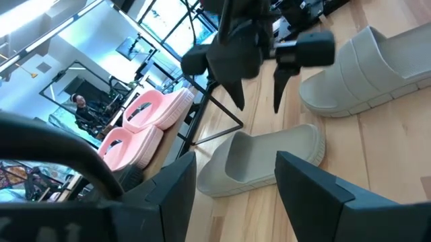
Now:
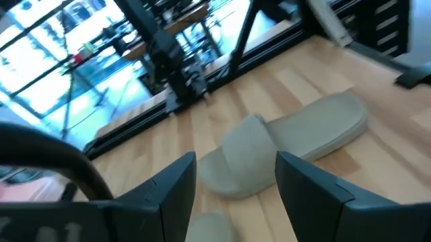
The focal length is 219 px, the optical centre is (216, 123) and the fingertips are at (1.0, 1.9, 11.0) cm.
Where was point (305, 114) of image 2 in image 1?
out of view
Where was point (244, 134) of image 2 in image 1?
[352, 52]
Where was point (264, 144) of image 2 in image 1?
[371, 60]
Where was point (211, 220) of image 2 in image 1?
[304, 133]
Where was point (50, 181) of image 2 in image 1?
[185, 91]
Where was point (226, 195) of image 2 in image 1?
[324, 113]
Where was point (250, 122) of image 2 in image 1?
[361, 37]
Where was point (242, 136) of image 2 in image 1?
[351, 53]
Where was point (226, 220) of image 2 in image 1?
[319, 133]
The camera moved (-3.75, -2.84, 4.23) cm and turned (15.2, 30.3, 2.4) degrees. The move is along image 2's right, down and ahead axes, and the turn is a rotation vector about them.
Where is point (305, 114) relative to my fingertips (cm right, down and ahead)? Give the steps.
In image 1: out of view, so can't triangulate
Estimated depth ≈ 33.3 cm
Right of the camera = (x − centre x) × depth ÷ focal length = (305 − 216) × 33.3 ÷ 219 = 13.5 cm
Down from the camera = (y − centre y) × depth ÷ focal length = (114 − 123) × 33.3 ÷ 219 = -1.4 cm
From the fingertips = (right, down, depth) − fingertips = (13.5, -1.4, 33.3) − (1.0, 1.9, 11.0) = (12.5, -3.3, 22.3) cm
Between the fingers? no
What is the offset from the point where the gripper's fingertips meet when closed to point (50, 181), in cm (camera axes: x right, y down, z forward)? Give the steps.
In image 1: (185, 91)
Lens distortion: small, but there's too little parallax to triangulate reliably
Estimated depth ≈ 25.6 cm
Right of the camera ≈ -19.8 cm
Down from the camera ≈ 7.0 cm
From the fingertips = (right, down, depth) − fingertips = (-19.8, 7.0, 25.6) − (1.0, 1.9, 11.0) = (-20.8, 5.1, 14.6) cm
Between the fingers? no
